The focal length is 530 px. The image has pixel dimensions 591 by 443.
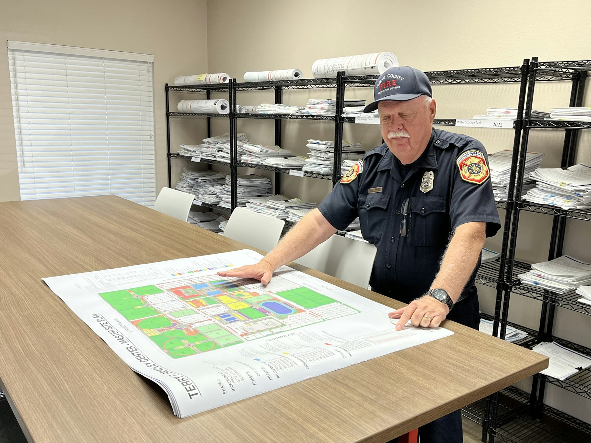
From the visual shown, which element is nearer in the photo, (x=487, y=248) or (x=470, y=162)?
(x=470, y=162)

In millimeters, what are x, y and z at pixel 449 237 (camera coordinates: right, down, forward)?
(512, 55, 1769)

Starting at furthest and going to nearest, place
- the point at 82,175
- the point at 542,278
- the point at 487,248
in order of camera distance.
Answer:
the point at 82,175 → the point at 487,248 → the point at 542,278

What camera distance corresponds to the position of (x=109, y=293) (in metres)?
1.55

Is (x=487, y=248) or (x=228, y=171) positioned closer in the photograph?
(x=487, y=248)

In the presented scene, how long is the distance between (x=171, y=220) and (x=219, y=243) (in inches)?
24.3

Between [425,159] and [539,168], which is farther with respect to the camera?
[539,168]

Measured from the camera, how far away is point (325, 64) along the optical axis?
335 cm

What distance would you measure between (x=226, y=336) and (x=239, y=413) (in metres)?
0.30

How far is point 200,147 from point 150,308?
11.9 feet

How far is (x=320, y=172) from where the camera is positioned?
346cm

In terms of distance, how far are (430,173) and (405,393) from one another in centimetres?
93

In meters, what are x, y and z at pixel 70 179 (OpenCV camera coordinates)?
(-1.99, -0.37, 4.77)

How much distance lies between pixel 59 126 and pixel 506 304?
3.92 meters

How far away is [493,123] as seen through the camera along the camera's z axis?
7.85 ft

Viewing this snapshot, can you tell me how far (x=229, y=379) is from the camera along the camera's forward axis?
3.35 ft

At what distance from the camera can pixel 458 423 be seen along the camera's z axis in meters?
1.66

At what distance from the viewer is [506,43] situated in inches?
108

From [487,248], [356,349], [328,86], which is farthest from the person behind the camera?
[328,86]

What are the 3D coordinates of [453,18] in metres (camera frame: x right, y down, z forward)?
(0.88, -1.12, 2.99)

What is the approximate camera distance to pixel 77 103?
15.5 feet

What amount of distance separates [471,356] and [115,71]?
4468mm

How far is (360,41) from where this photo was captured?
143 inches
